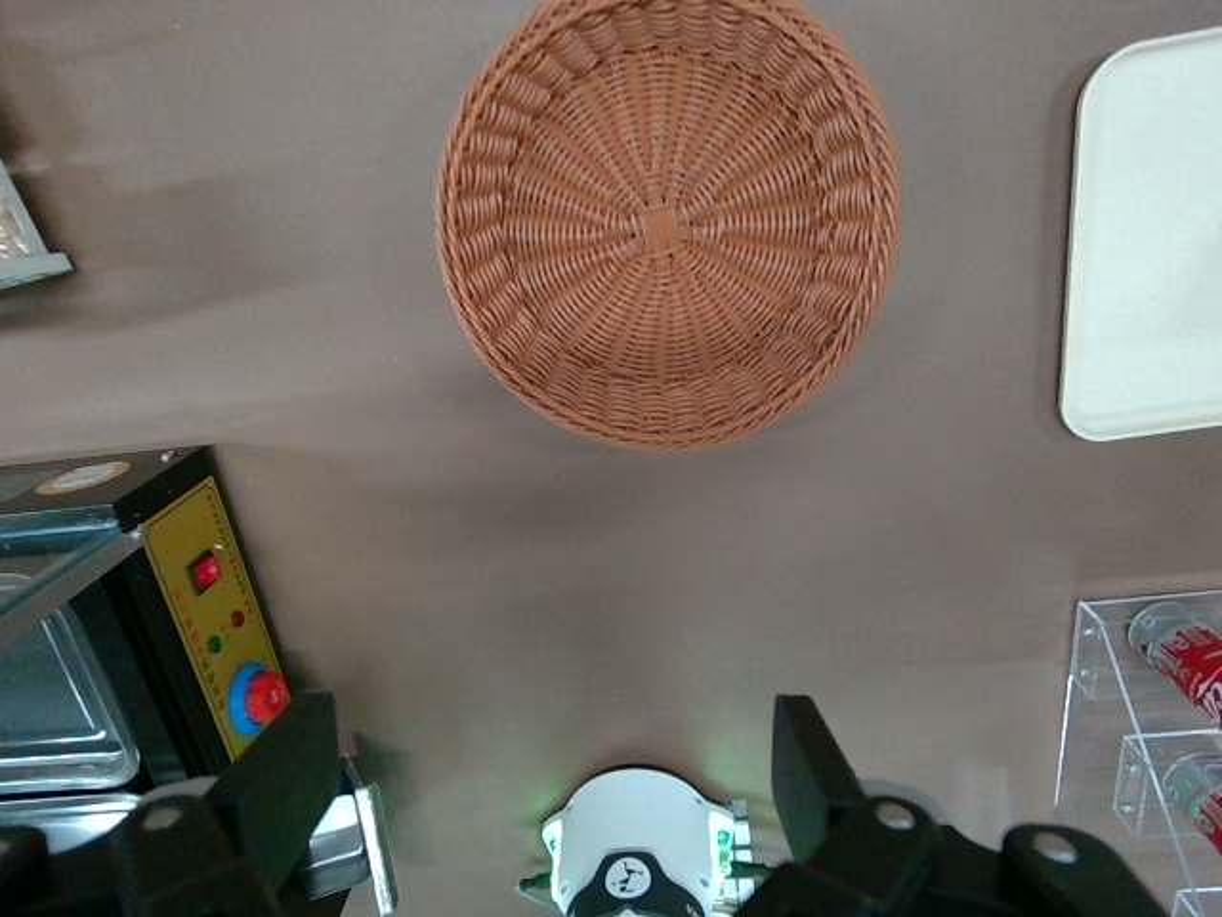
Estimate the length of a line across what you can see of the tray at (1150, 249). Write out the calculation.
Actual span: about 26.7 cm
Edge pixels: (1139, 42), (1139, 436)
Span in the image = 436 - 42 = 394 px
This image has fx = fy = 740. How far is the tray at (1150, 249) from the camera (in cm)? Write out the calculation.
Distance = focal length * actual span / span in the image = 740 * 26.7 / 394 = 50.1 cm
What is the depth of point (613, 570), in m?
0.626
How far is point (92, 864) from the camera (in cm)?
10.1
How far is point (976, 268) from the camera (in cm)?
52.1
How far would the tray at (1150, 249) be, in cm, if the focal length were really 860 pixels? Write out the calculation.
Distance = focal length * actual span / span in the image = 860 * 26.7 / 394 = 58.3 cm
